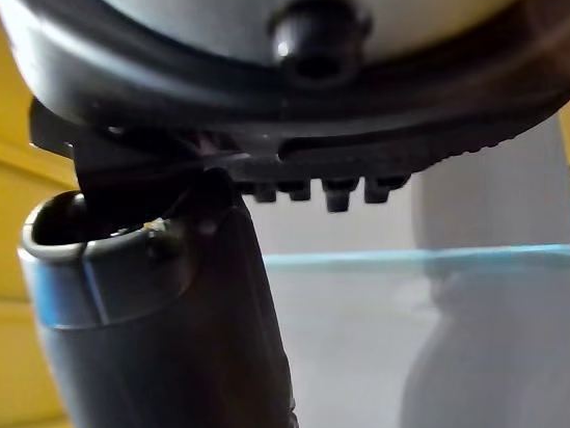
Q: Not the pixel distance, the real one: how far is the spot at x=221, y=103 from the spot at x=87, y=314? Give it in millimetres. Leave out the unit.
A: 44
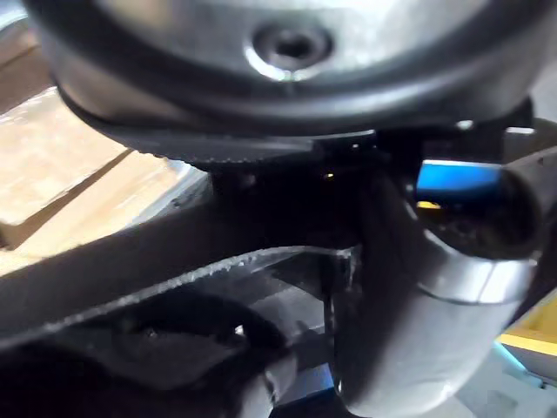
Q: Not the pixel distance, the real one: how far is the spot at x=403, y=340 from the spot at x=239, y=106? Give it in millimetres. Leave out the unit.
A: 57
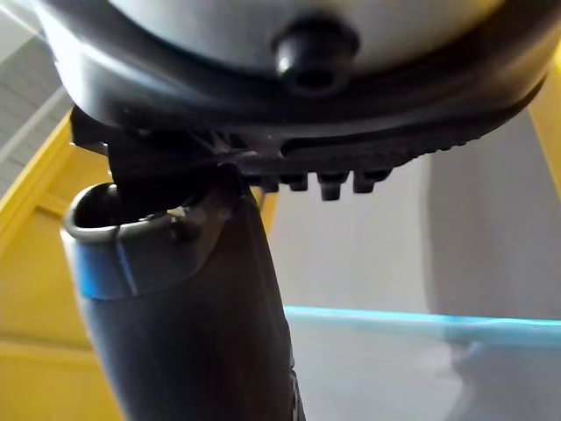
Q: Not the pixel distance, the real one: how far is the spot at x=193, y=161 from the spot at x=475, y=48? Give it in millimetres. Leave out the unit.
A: 66
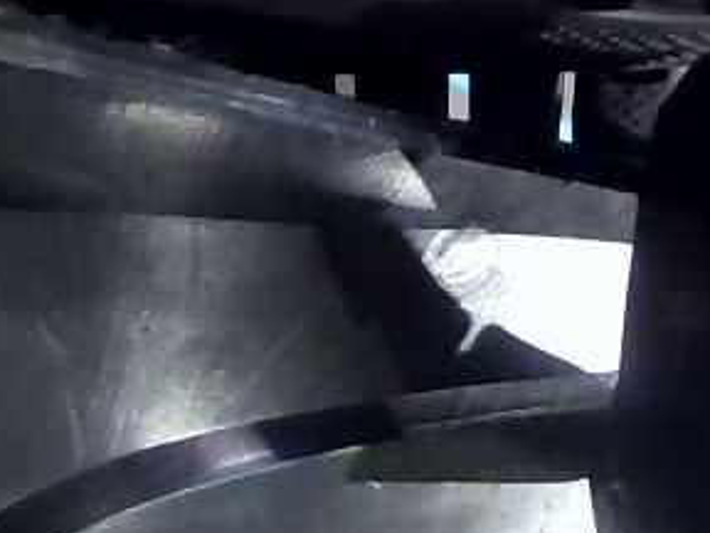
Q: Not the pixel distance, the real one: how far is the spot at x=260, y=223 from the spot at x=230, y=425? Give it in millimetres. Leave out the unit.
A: 32
